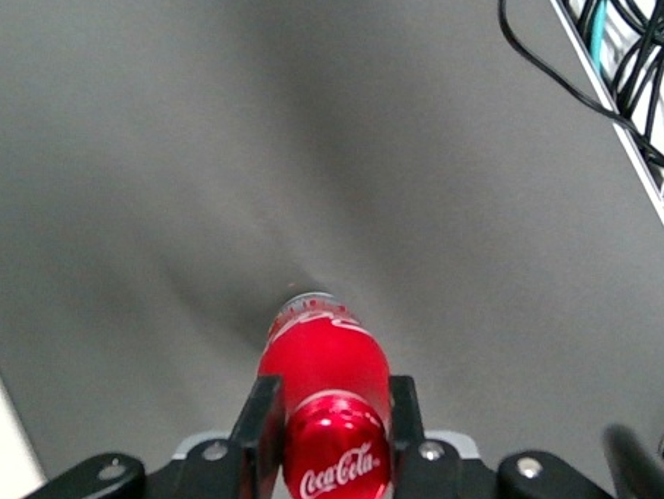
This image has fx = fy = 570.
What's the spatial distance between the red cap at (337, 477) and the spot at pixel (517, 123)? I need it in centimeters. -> 28 centimeters
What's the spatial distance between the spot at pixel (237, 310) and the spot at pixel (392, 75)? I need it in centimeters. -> 17 centimeters
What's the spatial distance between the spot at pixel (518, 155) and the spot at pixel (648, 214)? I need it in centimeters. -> 10 centimeters
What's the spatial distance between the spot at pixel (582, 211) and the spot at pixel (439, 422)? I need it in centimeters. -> 16 centimeters
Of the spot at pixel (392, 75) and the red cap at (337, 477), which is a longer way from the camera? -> the spot at pixel (392, 75)
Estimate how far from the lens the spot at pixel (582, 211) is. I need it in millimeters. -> 359 millimeters
